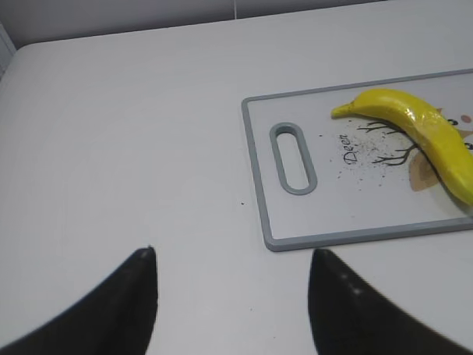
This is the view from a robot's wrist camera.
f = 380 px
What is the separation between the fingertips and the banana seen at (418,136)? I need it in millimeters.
373
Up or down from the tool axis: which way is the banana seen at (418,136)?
down
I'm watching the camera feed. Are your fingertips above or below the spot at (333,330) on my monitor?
above
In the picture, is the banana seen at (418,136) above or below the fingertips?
above
